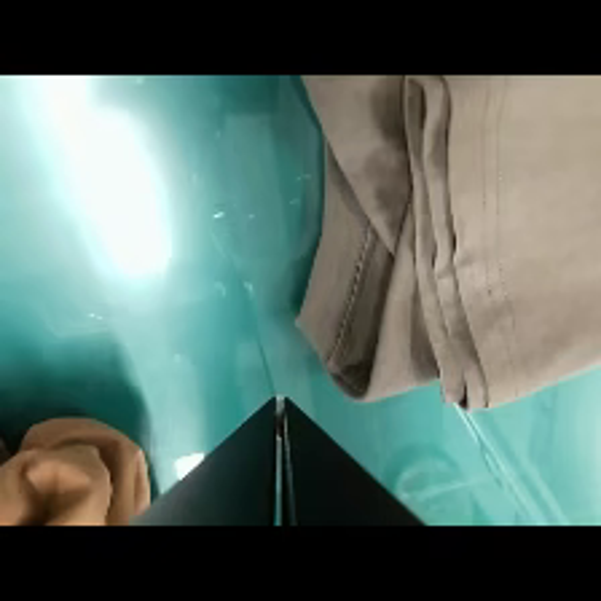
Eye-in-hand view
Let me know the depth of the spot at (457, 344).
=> 0.326 m
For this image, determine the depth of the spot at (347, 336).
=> 0.327 m
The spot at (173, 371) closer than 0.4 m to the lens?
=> yes
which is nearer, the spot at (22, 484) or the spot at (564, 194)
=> the spot at (22, 484)
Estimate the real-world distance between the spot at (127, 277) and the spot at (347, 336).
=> 0.112 m
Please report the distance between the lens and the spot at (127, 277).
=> 0.297 m
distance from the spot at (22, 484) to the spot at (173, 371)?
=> 0.094 m
